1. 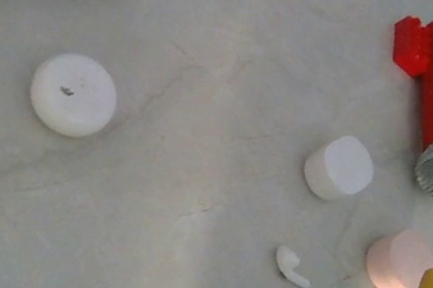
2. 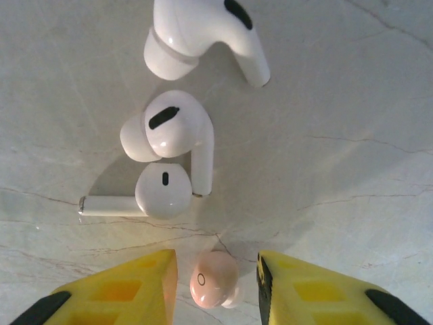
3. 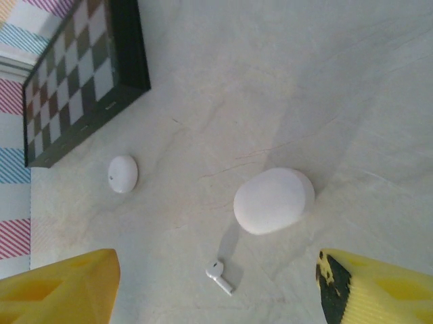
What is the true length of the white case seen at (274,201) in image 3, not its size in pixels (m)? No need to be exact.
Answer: 0.06 metres.
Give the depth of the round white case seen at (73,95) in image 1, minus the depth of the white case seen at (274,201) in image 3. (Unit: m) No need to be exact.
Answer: 0.09 metres.
